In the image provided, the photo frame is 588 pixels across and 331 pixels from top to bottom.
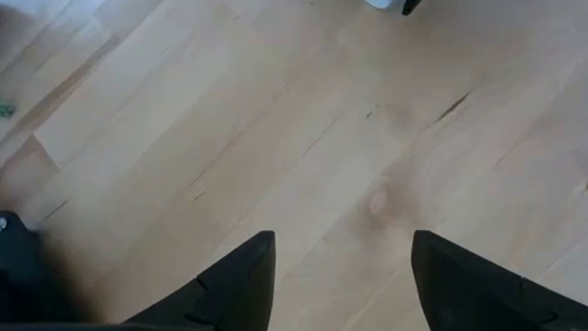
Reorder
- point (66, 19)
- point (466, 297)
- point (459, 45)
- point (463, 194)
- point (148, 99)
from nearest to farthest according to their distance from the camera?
1. point (466, 297)
2. point (463, 194)
3. point (459, 45)
4. point (148, 99)
5. point (66, 19)

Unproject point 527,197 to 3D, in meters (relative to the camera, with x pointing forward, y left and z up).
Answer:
(0.215, -0.136, -0.019)

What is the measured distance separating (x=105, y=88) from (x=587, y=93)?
344mm

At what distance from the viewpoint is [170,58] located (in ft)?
1.014

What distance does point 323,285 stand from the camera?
22.9cm

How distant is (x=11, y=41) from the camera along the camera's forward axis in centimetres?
36.1

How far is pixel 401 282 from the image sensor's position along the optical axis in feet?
0.719

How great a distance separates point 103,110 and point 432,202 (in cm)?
26.0

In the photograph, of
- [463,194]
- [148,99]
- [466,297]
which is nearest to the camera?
[466,297]

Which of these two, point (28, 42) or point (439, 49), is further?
point (28, 42)

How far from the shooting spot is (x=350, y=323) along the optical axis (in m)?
0.220

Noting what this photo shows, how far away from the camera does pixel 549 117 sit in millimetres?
225

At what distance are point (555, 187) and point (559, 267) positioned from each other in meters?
0.045

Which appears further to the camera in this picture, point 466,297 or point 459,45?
point 459,45

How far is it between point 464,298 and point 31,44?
1.360 feet

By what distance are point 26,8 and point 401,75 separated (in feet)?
1.160

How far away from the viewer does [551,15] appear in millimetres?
243

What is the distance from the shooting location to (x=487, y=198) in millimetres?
221

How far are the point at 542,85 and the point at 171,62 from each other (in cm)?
26.4

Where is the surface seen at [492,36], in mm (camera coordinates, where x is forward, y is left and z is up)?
(249, -130, 84)

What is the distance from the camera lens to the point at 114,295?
0.859 feet

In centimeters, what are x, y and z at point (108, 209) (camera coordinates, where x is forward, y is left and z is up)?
(28.3, 13.7, -3.3)
